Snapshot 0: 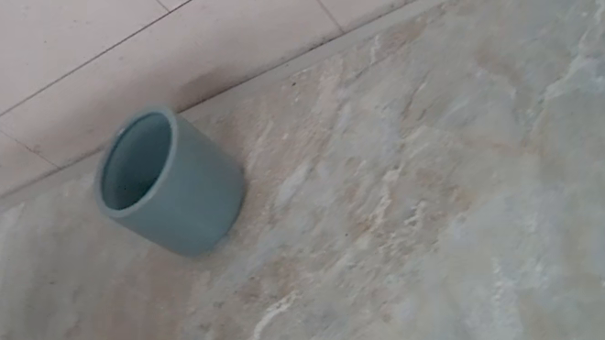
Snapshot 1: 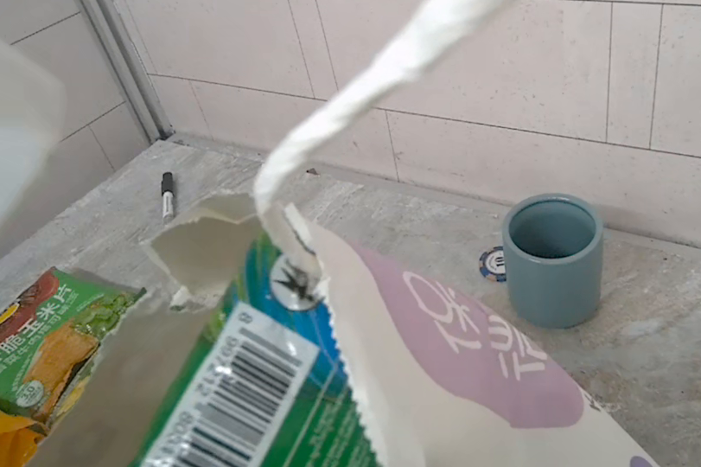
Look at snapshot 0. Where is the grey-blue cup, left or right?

left

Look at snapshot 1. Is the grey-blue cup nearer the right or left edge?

right

